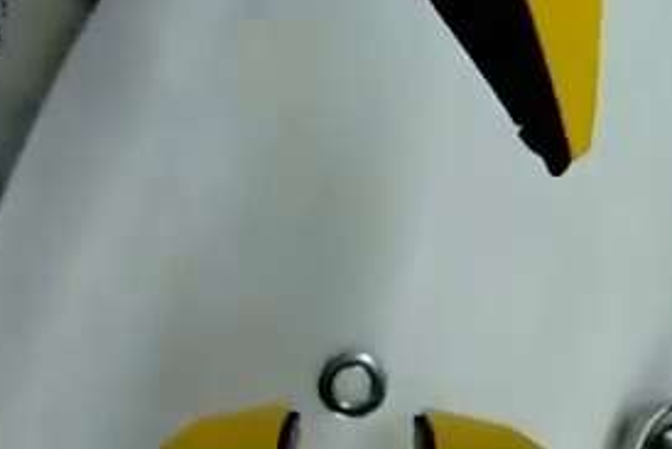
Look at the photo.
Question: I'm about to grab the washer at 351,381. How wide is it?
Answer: 19 mm

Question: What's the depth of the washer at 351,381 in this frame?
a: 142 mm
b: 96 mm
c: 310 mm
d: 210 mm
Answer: a

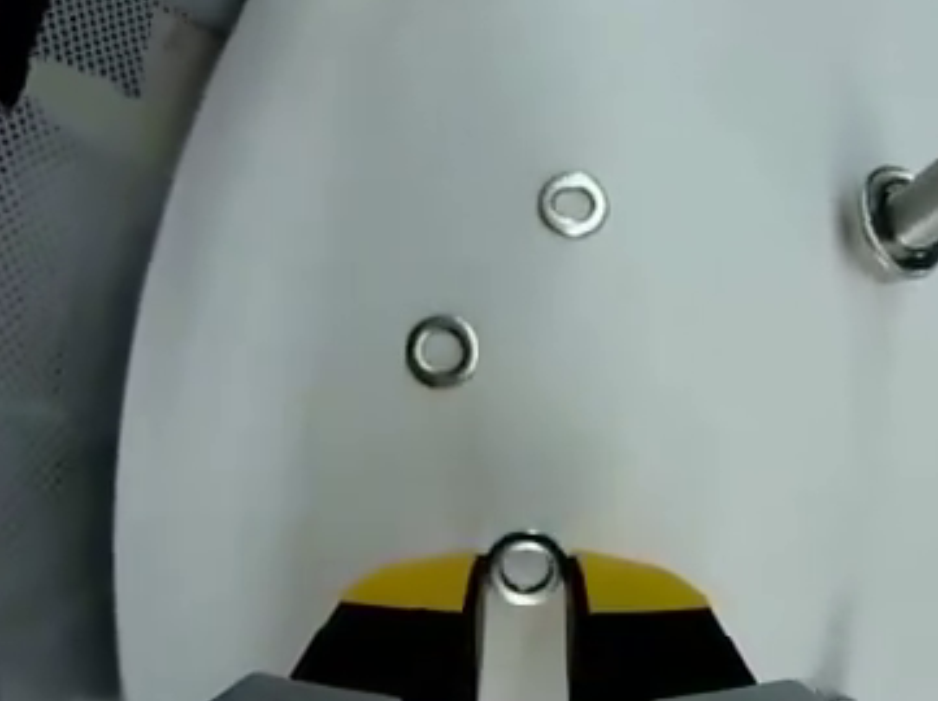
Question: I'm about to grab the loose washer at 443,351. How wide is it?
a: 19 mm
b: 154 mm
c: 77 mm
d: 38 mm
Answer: a

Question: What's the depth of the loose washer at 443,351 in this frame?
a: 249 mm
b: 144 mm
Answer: b

